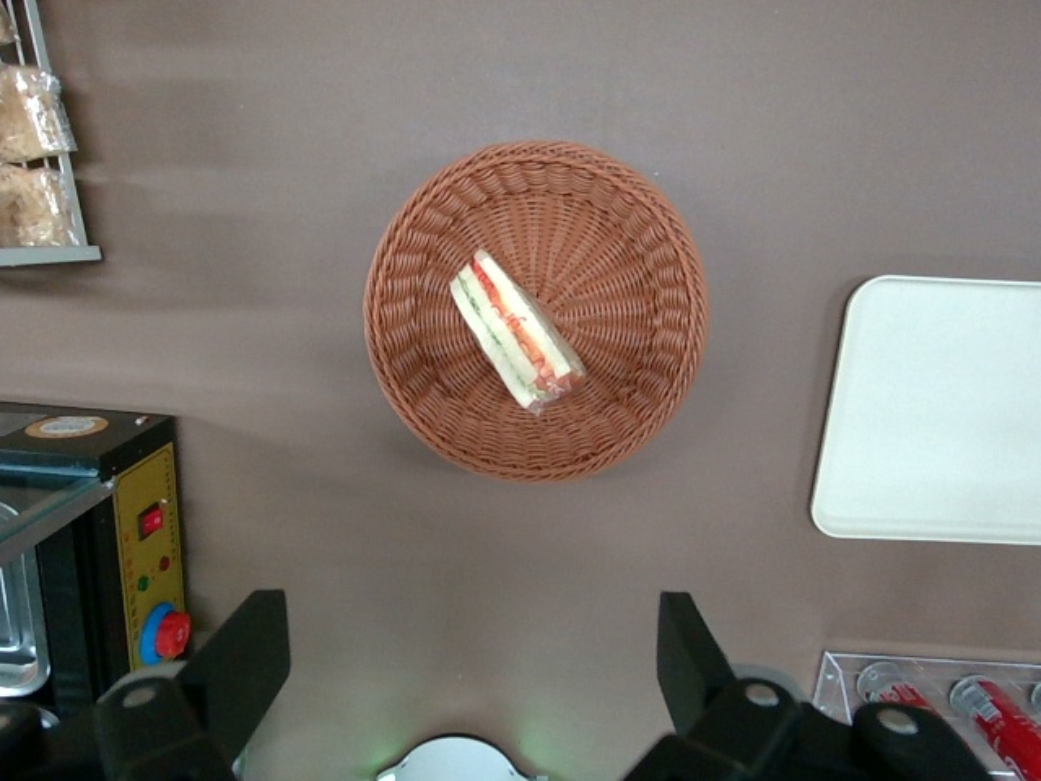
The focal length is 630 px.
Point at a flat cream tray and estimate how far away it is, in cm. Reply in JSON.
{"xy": [934, 409], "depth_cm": 61.3}
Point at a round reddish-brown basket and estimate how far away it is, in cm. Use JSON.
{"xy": [423, 360], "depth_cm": 58.9}
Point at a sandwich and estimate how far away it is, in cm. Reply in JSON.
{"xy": [516, 331], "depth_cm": 49.8}
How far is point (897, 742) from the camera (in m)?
0.090
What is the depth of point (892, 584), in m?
0.668
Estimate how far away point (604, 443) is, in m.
0.579
